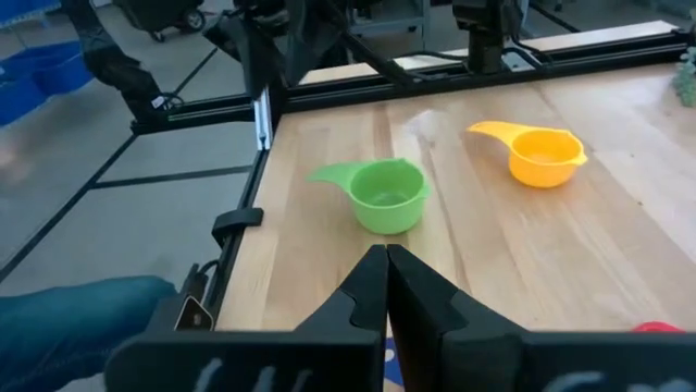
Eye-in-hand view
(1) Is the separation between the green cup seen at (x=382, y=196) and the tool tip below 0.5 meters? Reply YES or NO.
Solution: YES.
